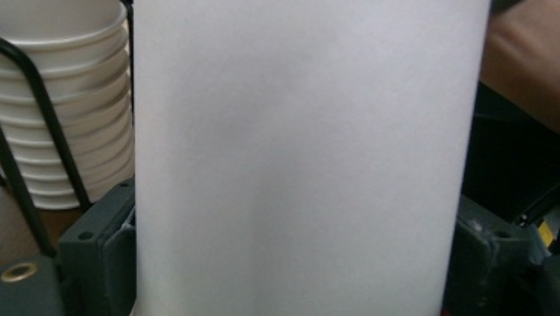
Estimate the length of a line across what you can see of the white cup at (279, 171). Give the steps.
Physical span ≈ 6.2 cm
Edges: (135, 171), (463, 171)
Span in the image = 463 − 135 = 328 px
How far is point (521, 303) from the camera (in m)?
0.061
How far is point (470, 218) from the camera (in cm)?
6.9
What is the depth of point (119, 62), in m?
0.185
